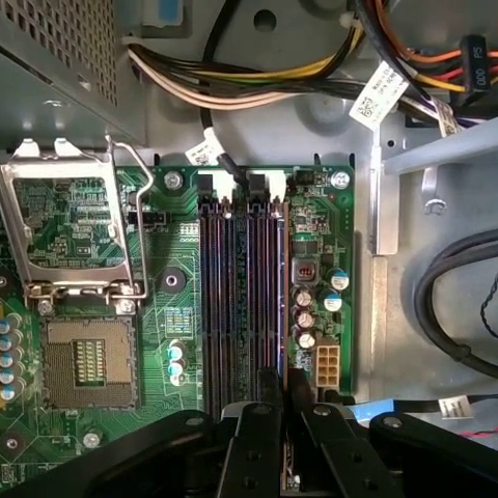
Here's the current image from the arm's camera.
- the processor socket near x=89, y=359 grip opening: 4.0 centimeters
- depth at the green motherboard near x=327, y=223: 18.0 centimeters
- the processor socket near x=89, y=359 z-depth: 18.2 centimeters
